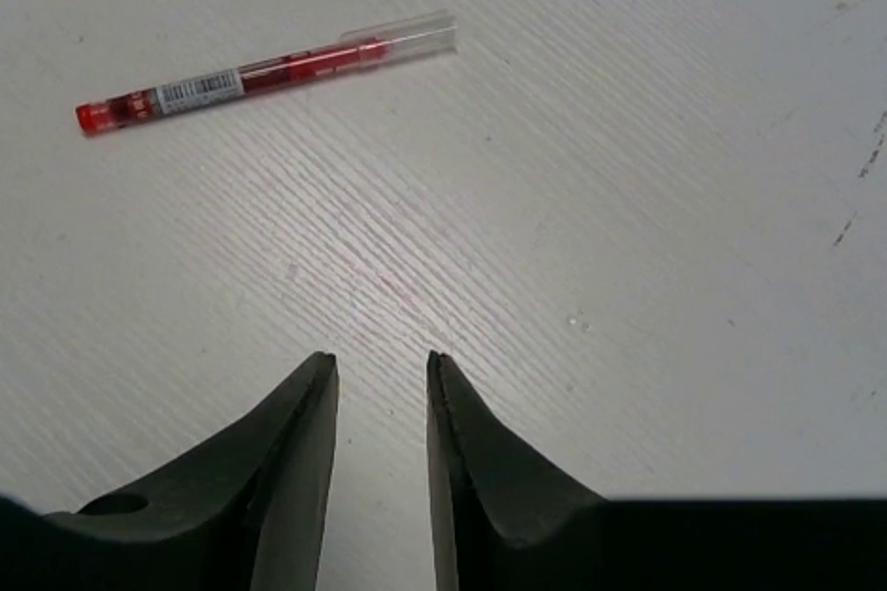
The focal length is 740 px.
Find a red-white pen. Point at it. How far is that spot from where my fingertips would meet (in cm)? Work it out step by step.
Where the fingertips would meet: pixel (380, 373), depth ≈ 14.9 cm
Red-white pen: pixel (425, 34), depth ≈ 28.5 cm
Forward = object depth − fingertip depth = 28.5 − 14.9 = 13.6 cm
Right of the fingertips ≈ 1.1 cm
Down from the fingertips ≈ -11.5 cm
Total distance = √(forward² + right² + down²) = √(13.6² + 1.1² + (-11.5)²) = 17.8 cm
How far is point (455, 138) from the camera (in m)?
0.279
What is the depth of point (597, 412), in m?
0.266
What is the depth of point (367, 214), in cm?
26.9
